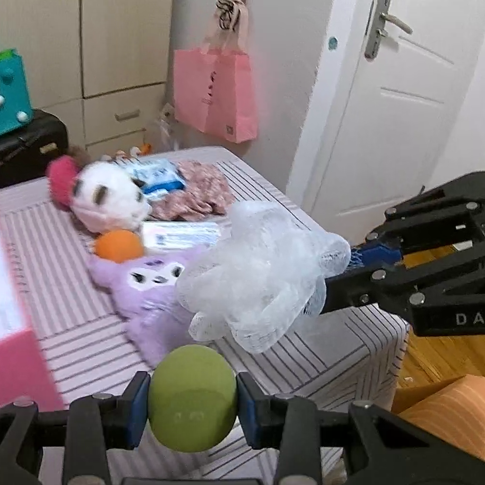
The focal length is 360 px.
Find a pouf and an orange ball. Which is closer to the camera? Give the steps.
Pouf: pixel (258, 274), depth ≈ 17.2 cm
Orange ball: pixel (119, 246), depth ≈ 32.0 cm
Comparison: 17.2 < 32.0
Answer: pouf
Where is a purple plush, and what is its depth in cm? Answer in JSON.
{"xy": [152, 293], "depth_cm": 28.1}
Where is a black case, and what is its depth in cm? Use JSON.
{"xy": [26, 143], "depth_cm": 82.3}
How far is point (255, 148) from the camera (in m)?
1.002
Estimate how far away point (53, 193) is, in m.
0.384
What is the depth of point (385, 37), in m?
0.682
